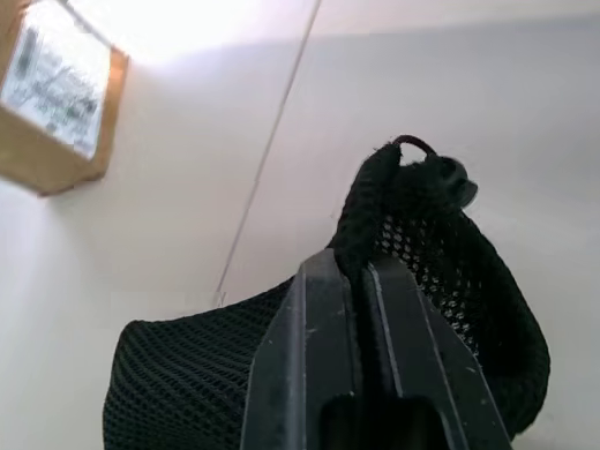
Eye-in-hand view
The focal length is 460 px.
Q: Camera-to-spot at <23, 127> range, in cm? Roughly is fine.
A: It's about 29 cm away.
Q: What is the depth value of the spot at <395, 248>, in cm? Roughly is fine.
A: Around 12 cm.
Q: Of the spot at <64, 151> and the spot at <282, 315>, which one is farther from the camera?
A: I'd go with the spot at <64, 151>.
Q: how far behind the spot at <451, 256>, depth-wise, is the spot at <226, 69>, in cm? Roughly is fine.
A: My estimate is 17 cm.
Q: How far into the scene is the spot at <217, 178>, counting from the camera, in cm? Roughly is fine.
A: Its depth is about 25 cm.
Q: What's the as-the-crow-flies distance from the spot at <217, 178> to the spot at <23, 127>, in cm? Roughly is fine.
A: Estimated: 14 cm.
